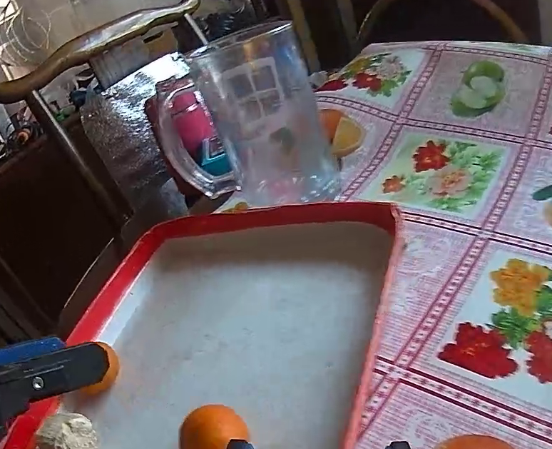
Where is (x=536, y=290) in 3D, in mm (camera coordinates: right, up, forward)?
(146, -30, 215)

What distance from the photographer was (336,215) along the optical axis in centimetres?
29.7

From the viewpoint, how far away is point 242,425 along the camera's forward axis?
180 millimetres

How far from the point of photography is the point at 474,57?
1.344 feet

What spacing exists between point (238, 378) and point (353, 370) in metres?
0.065

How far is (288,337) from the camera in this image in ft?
0.800

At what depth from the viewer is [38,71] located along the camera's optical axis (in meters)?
0.634

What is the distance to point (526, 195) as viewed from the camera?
0.283m

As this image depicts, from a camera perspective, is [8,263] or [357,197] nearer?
[357,197]

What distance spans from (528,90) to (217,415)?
385mm

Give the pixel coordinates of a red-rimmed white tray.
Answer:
(375,305)

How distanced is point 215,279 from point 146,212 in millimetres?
295

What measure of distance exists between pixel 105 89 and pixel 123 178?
0.170m

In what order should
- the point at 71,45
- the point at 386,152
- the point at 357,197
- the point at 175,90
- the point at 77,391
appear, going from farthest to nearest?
1. the point at 71,45
2. the point at 386,152
3. the point at 357,197
4. the point at 175,90
5. the point at 77,391

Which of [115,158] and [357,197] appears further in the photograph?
[115,158]

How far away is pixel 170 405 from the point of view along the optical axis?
231mm

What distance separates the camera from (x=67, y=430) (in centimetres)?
20.5

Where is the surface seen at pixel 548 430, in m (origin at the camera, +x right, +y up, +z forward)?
(0.119, -0.083, 0.148)
